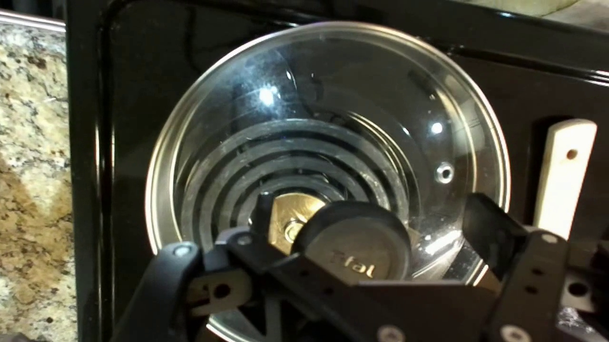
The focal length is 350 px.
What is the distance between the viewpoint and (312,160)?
8.39 inches

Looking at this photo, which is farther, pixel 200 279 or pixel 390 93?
pixel 390 93

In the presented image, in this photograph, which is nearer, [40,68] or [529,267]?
[529,267]

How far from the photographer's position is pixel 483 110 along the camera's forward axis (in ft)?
0.667

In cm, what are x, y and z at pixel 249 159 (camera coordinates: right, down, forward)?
(-3.5, -0.7, 21.5)

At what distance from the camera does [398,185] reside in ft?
0.714

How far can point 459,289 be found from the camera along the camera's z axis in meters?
0.095

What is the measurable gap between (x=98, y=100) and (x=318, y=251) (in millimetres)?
158

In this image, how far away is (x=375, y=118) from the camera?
0.212m

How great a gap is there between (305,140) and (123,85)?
0.111 meters

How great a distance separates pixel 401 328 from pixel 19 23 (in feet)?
1.010

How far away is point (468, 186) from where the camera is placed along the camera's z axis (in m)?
0.224

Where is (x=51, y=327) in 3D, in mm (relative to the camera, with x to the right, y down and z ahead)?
(-238, 146, 326)

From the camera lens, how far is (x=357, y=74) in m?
0.202

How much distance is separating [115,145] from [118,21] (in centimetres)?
7.3

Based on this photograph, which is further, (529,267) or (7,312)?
(7,312)

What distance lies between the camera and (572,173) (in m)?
0.224
